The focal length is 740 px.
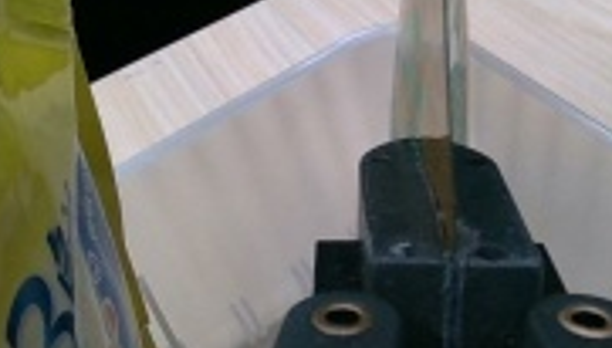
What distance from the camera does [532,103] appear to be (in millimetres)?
200

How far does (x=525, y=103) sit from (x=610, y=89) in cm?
13.5

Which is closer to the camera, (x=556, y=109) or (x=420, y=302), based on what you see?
(x=420, y=302)

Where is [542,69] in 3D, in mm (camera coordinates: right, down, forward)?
(110, -49, 332)

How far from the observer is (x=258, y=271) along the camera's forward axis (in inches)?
10.17

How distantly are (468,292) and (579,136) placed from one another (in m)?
0.128

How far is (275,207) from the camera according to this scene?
0.246 meters

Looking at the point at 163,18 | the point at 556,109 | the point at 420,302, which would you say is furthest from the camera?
the point at 163,18

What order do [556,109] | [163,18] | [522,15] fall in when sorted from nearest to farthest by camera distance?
[556,109]
[522,15]
[163,18]

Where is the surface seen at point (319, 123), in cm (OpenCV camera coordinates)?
(0.5, -1.6, 23.6)

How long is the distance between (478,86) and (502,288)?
0.151 metres

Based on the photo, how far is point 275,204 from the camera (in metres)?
0.245

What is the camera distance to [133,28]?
2.747 feet

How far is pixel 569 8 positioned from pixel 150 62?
0.714 feet

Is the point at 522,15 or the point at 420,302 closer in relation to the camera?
the point at 420,302

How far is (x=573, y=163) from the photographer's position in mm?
198

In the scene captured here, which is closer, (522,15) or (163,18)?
(522,15)

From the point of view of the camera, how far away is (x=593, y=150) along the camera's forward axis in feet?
0.615

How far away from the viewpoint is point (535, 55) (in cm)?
34.0

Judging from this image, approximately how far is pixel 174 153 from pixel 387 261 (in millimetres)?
144

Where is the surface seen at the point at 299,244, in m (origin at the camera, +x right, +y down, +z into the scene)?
(-0.002, 0.025, 0.262)

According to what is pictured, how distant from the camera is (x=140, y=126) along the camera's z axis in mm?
360

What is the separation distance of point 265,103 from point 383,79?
42 millimetres
